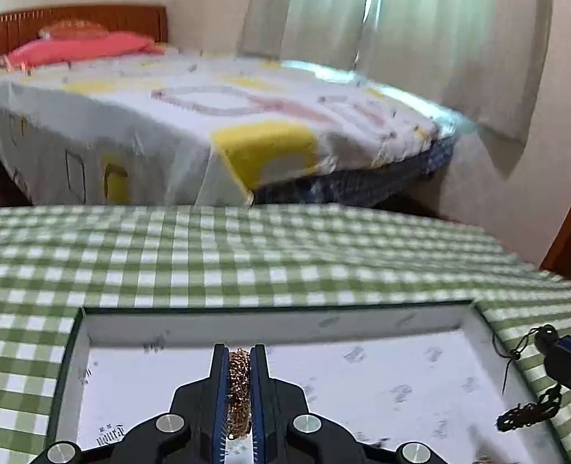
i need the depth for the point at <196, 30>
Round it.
7 feet from the camera.
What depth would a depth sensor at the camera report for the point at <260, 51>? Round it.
Close to 6 feet.
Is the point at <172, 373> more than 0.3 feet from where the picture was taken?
yes
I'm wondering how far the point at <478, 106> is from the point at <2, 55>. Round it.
About 8 feet apart.
